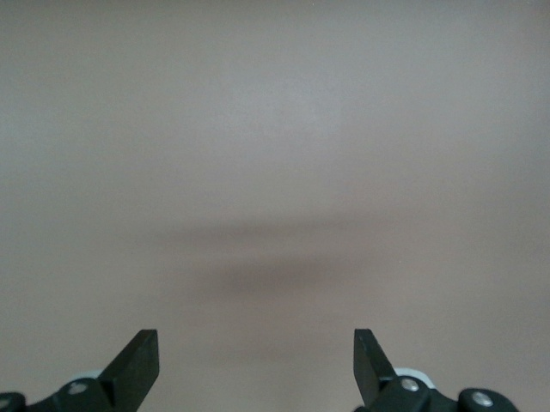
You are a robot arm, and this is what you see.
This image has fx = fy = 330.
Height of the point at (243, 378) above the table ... 0.0cm.
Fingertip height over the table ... 40.5cm.
